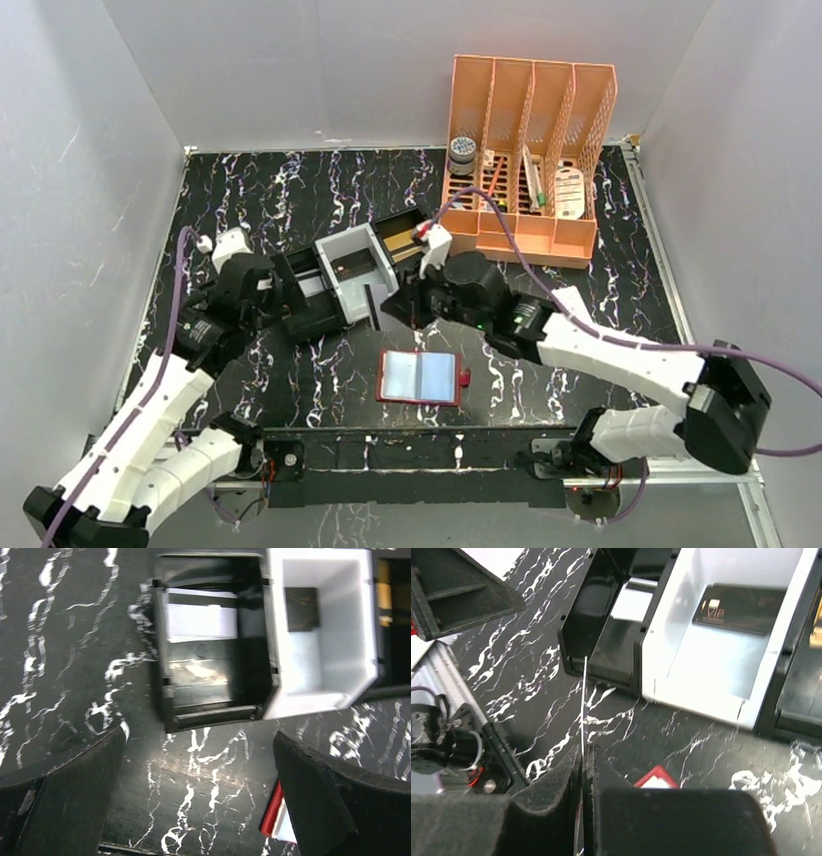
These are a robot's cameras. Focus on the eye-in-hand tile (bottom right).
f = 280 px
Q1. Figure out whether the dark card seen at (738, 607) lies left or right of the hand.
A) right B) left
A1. A)

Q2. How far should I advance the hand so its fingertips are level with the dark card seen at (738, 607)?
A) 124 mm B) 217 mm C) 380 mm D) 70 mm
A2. B)

